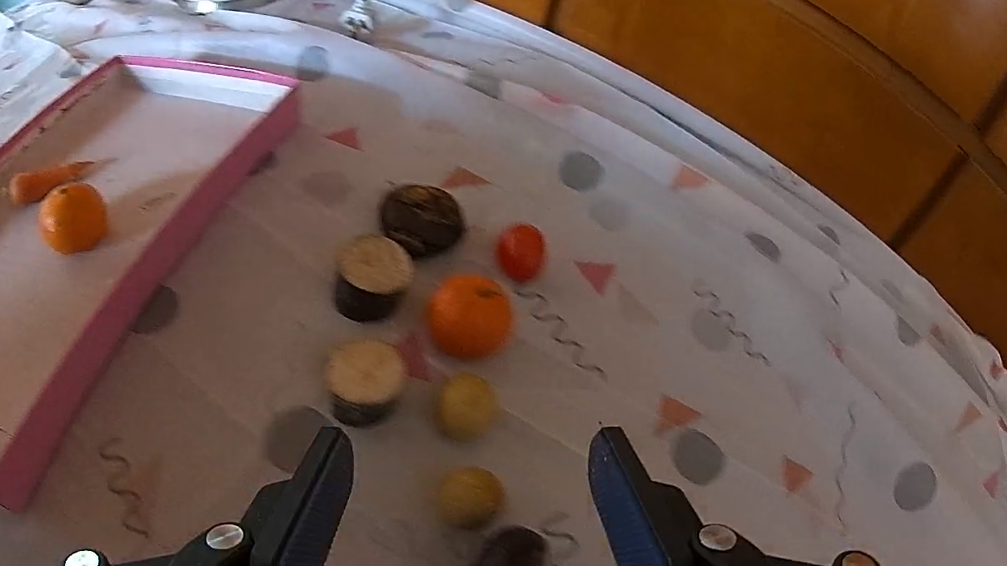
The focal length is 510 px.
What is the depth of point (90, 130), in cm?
28.9
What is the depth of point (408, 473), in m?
0.20
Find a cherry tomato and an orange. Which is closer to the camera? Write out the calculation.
Cherry tomato: pixel (520, 250), depth ≈ 26.6 cm
Orange: pixel (71, 216), depth ≈ 20.6 cm
Depths: 20.6 < 26.6
Answer: orange
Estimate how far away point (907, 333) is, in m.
0.27
